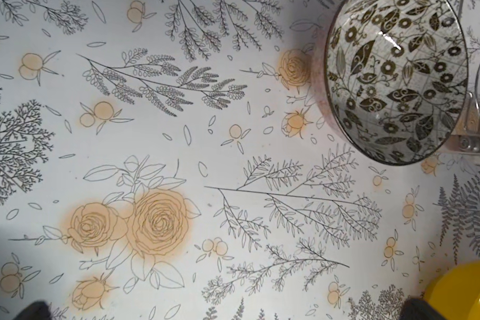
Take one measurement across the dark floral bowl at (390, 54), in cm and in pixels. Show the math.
Real span: about 10.9 cm
Opposite edges: (335, 16), (458, 119)
Span in pixels = sqrt((458 - 335)^2 + (119 - 16)^2) = 160 px
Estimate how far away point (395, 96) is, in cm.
27.9
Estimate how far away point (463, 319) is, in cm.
26.1
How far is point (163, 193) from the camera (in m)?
0.24
